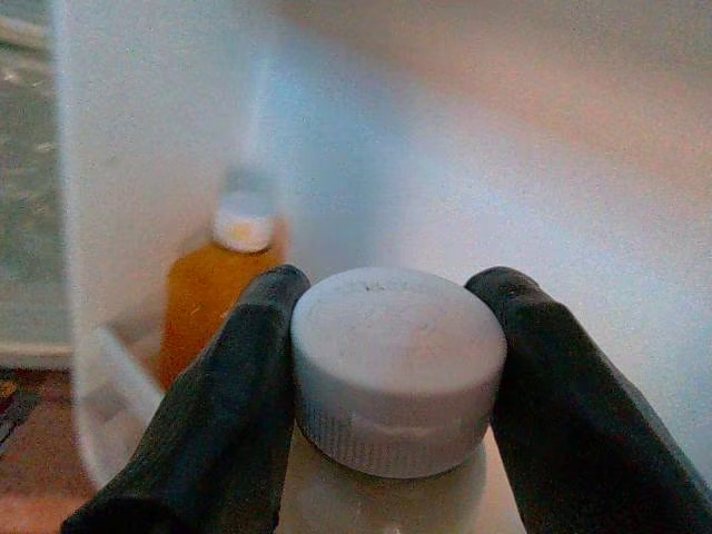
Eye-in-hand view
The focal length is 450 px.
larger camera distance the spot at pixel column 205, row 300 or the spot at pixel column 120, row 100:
spot at pixel column 205, row 300
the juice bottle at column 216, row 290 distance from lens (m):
0.210
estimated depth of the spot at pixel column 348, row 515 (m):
0.075
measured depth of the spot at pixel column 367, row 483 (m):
0.074
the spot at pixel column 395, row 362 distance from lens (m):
0.070
